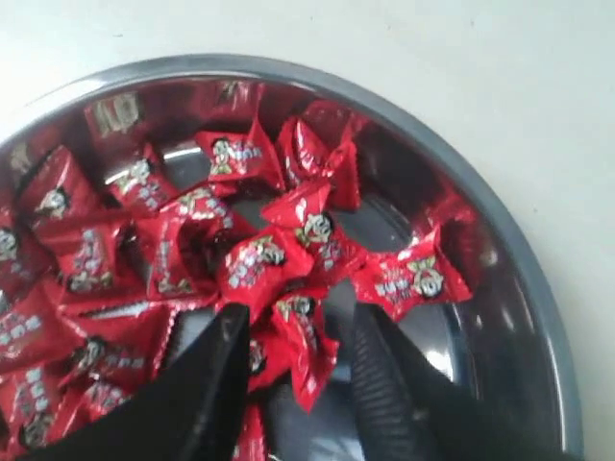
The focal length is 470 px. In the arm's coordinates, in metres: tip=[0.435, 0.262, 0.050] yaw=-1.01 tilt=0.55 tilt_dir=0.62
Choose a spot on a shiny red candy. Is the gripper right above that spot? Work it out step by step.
Shiny red candy: pixel (415, 276)
Where the gripper would land: (307, 327)
Offset right in the image ≈ 0.040 m
Offset up in the image ≈ 0.019 m
Image right, in the arm's axes = (cos(yaw), sin(yaw)) = (cos(-1.01), sin(-1.01)) = (0.532, -0.847)
Image up, in the arm's axes = (-sin(yaw), cos(yaw)) = (0.847, 0.532)
Move = offset right × image right + offset up × image up = 0.040 × (0.532, -0.847) + 0.019 × (0.847, 0.532) = (0.037, -0.024) m
Target = tip + move = (0.435, 0.262) + (0.037, -0.024) = (0.472, 0.238) m
Distance to move = √(0.037² + (-0.024)²) = 0.044 m
Lined up (within 0.02 m)? 0.044 ≥ 0.02, so no
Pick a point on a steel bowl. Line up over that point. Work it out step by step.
Steel bowl: pixel (498, 343)
Where the gripper would land: (307, 327)
Offset right in the image ≈ 0.069 m
Offset up in the image ≈ -0.004 m
Image right, in the arm's axes = (cos(yaw), sin(yaw)) = (cos(-1.01), sin(-1.01)) = (0.532, -0.847)
Image up, in the arm's axes = (-sin(yaw), cos(yaw)) = (0.847, 0.532)
Move = offset right × image right + offset up × image up = 0.069 × (0.532, -0.847) + (-0.004) × (0.847, 0.532) = (0.033, -0.061) m
Target = tip + move = (0.435, 0.262) + (0.033, -0.061) = (0.468, 0.201) m
Distance to move = √(0.033² + (-0.061)²) = 0.069 m
Lined up before moving (within 0.02 m)? 0.069 ≥ 0.02, so no
